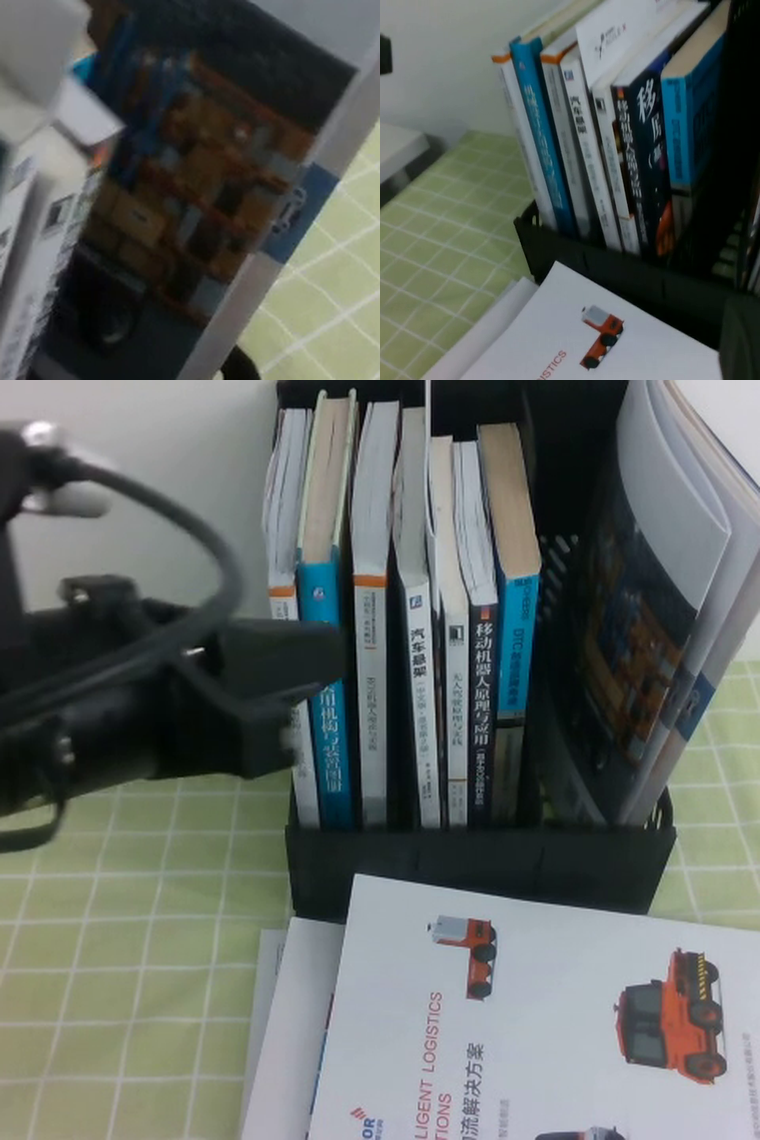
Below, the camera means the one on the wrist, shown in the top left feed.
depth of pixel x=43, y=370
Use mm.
Approximately 455 mm.
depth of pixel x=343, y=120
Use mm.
Approximately 353 mm.
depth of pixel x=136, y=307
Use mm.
Approximately 425 mm.
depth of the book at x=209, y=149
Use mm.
Approximately 380 mm.
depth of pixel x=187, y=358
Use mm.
Approximately 428 mm.
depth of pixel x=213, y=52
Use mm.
Approximately 364 mm.
